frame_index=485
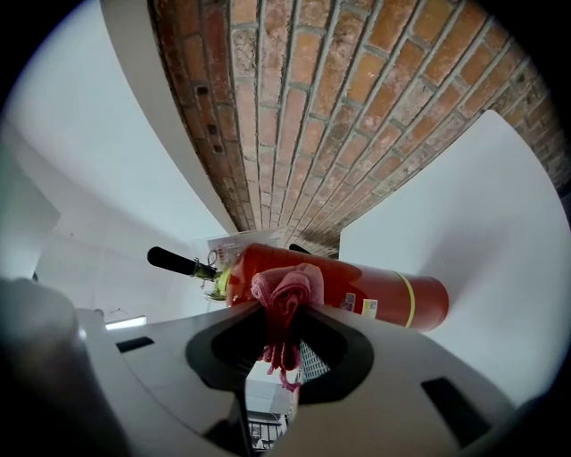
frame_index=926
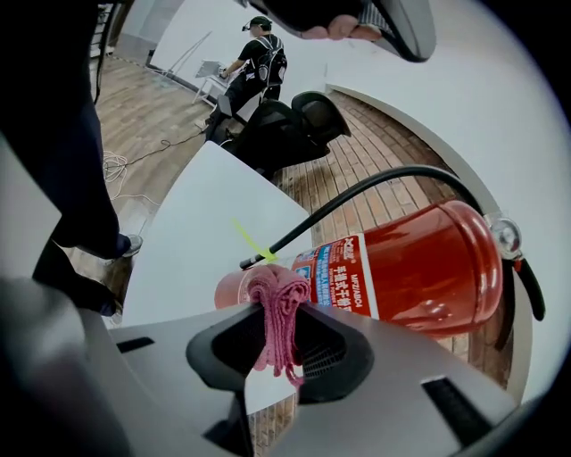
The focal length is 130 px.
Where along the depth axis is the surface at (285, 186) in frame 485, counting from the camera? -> 53.0 cm
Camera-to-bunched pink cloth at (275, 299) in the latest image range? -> 9.3 cm
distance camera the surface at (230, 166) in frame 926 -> 43.2 cm
